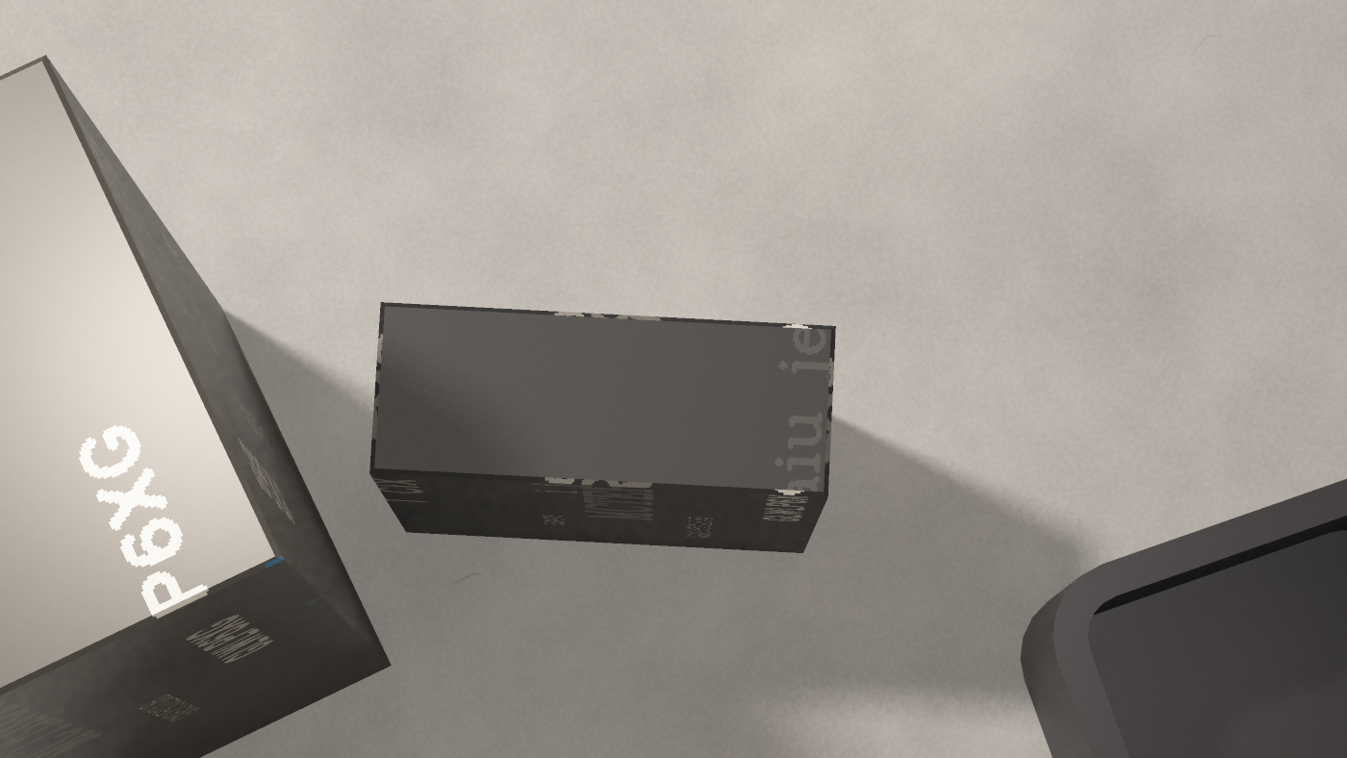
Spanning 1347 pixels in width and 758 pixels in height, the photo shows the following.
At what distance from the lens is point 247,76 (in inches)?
27.10

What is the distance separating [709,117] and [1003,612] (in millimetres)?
110

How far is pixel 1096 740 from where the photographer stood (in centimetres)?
61.7

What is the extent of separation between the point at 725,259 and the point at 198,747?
136 mm

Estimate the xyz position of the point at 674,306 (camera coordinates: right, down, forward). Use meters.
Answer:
(0.000, -0.014, 0.682)

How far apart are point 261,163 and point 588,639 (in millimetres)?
111

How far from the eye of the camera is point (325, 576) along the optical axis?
1.875ft

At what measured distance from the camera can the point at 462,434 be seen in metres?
0.585

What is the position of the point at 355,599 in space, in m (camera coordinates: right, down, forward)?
(-0.058, 0.040, 0.649)

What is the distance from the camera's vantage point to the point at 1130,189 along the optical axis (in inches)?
27.03

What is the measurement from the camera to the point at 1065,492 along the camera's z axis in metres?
0.678

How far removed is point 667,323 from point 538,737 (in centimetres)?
11.5

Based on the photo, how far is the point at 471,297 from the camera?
68.2 centimetres

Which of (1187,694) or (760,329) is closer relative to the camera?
(760,329)

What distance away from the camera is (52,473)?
1.544ft

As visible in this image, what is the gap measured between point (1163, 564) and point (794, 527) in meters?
0.065

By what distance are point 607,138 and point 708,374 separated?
0.368ft

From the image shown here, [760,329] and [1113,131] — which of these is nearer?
[760,329]

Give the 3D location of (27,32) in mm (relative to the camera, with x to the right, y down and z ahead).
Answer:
(-124, -67, 689)

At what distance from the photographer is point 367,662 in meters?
0.645
